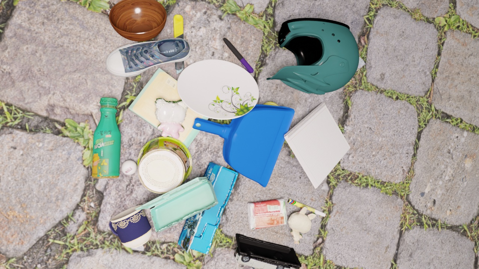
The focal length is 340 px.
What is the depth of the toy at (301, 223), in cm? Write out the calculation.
Edges: (316, 215), (294, 242)
Real size ≈ 10.6 cm
Apparent size = √((316 - 294)² + (242 - 215)²) = 35 px
Distance from the camera = focal length × real size / apparent size = 340 × 10.6 / 35 = 103.0 cm
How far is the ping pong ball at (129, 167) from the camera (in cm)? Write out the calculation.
Edges: (120, 167), (137, 167)
Real size ≈ 4.3 cm
Apparent size = 137 - 120 = 17 px
Distance from the camera = focal length × real size / apparent size = 340 × 4.3 / 17 = 86.0 cm
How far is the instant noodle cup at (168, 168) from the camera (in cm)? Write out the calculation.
Edges: (163, 137), (163, 193)
Real size ≈ 14.9 cm
Apparent size = 193 - 137 = 56 px
Distance from the camera = focal length × real size / apparent size = 340 × 14.9 / 56 = 90.5 cm
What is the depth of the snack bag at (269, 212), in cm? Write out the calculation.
Edges: (248, 216), (285, 211)
Real size ≈ 11.2 cm
Apparent size = √((285 - 248)² + (216 - 211)²) = 37 px
Distance from the camera = focal length × real size / apparent size = 340 × 11.2 / 37 = 102.9 cm
